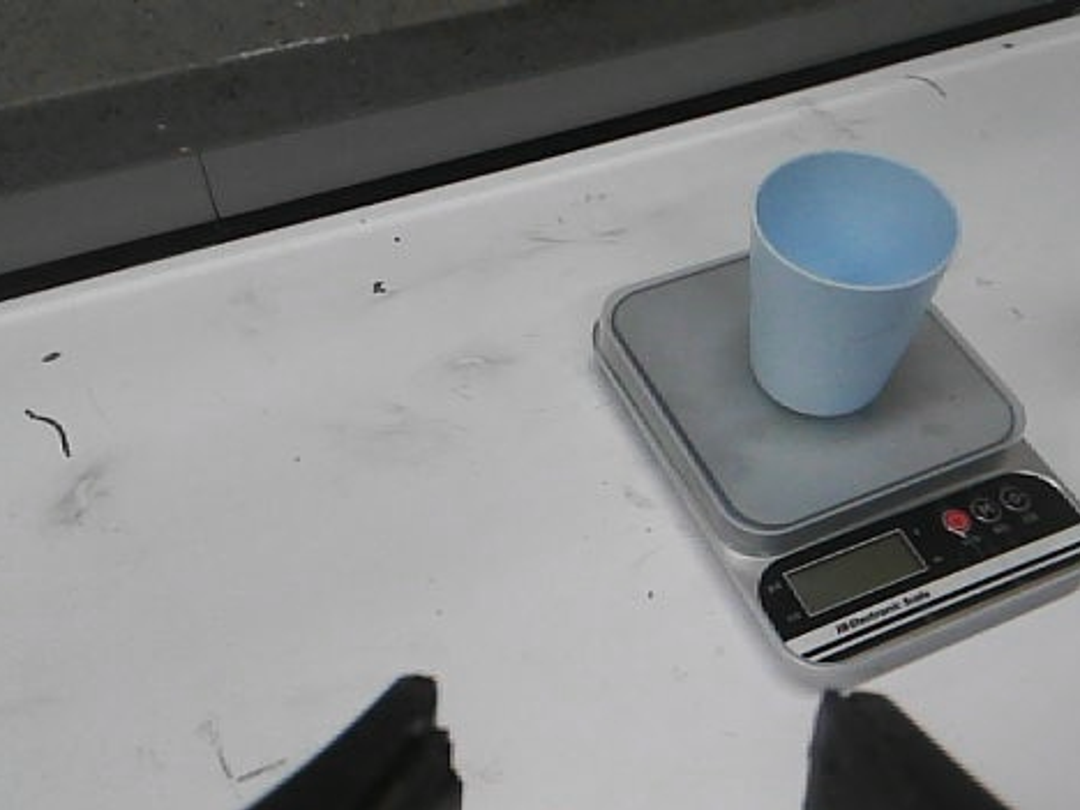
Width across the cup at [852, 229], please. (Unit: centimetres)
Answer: 6.8 centimetres
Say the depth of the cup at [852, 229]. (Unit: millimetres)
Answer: 450 millimetres
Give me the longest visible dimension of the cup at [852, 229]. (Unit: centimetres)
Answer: 10.0 centimetres
